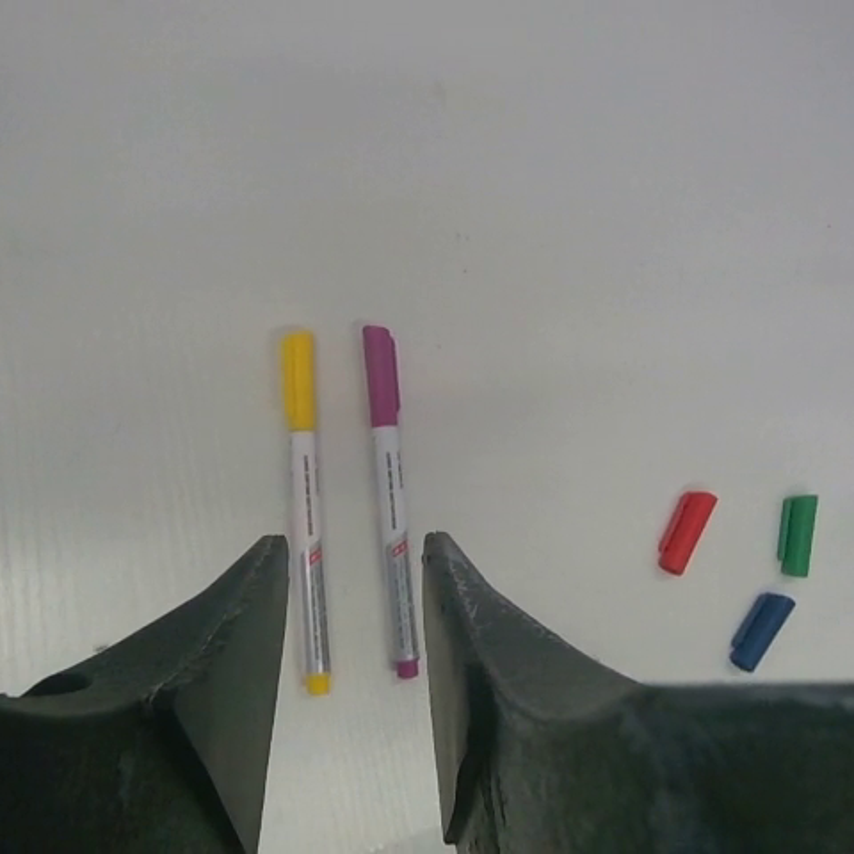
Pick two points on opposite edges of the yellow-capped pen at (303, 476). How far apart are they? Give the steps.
Real span ~ 13.9 cm
Opposite edges: (296, 331), (315, 694)
Span in the image = sqrt((315 - 296)**2 + (694 - 331)**2) = 363 px
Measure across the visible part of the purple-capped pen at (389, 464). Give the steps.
Real span ~ 14.0 cm
Opposite edges: (377, 327), (408, 678)
Span in the image = sqrt((408 - 377)**2 + (678 - 327)**2) = 352 px
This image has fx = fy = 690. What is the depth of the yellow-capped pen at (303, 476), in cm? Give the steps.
Depth = focal length * real span / span in the image = 690 * 13.9 / 363 = 26.4 cm
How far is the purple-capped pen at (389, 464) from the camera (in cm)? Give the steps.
Depth = focal length * real span / span in the image = 690 * 14.0 / 352 = 27.4 cm
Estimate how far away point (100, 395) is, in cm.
25.6
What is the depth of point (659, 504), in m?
0.324
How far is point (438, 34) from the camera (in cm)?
32.2
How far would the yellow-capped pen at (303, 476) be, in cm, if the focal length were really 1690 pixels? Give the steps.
Depth = focal length * real span / span in the image = 1690 * 13.9 / 363 = 64.7 cm
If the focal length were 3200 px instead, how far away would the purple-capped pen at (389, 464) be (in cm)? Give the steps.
Depth = focal length * real span / span in the image = 3200 * 14.0 / 352 = 127.3 cm
